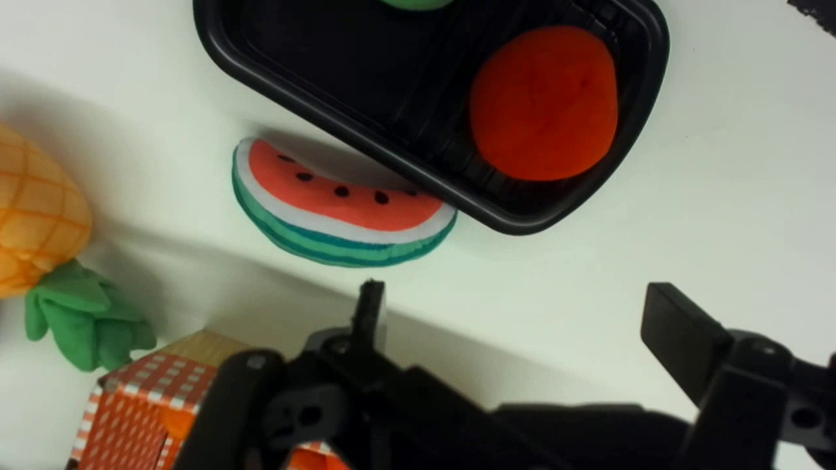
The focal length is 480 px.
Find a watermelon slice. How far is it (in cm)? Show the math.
Position in the image: (349, 226)
Edge pixels: (233, 182), (434, 248)
Span in pixels = √((434 - 233)² + (248 - 182)²) = 212 px
Actual span ≈ 11.8 cm
Distance from the camera = focal length · actual span / span in pixels = 480 · 11.8 / 212 = 26.7 cm
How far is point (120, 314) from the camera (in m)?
0.284
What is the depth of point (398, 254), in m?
0.274
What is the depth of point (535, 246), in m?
0.327
